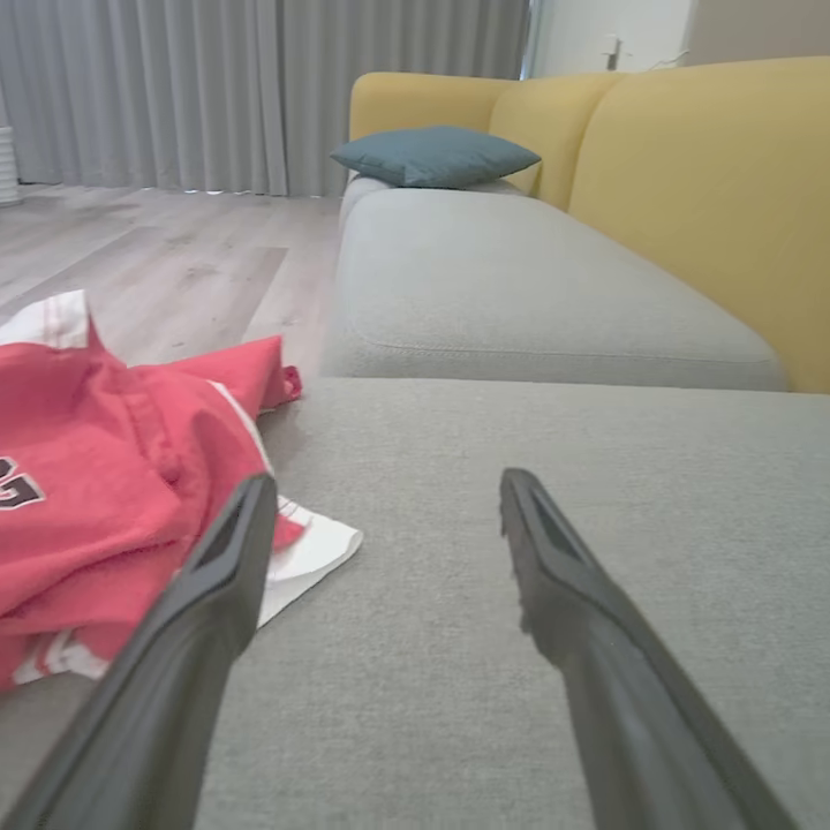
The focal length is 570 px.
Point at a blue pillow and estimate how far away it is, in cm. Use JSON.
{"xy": [434, 157], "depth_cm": 158.1}
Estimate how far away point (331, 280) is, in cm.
199.3
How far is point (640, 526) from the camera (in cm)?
29.9
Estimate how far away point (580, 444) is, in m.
0.371
